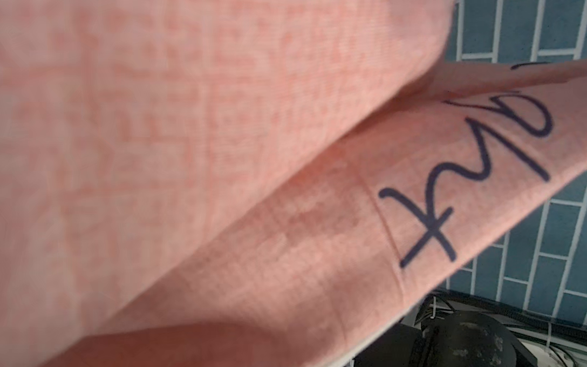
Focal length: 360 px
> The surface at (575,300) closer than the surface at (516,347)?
No.
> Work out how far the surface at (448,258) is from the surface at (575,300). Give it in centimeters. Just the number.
65.1
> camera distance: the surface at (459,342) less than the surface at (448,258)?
No.
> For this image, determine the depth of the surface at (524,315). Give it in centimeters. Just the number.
63.1
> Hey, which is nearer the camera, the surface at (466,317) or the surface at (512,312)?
surface at (466,317)
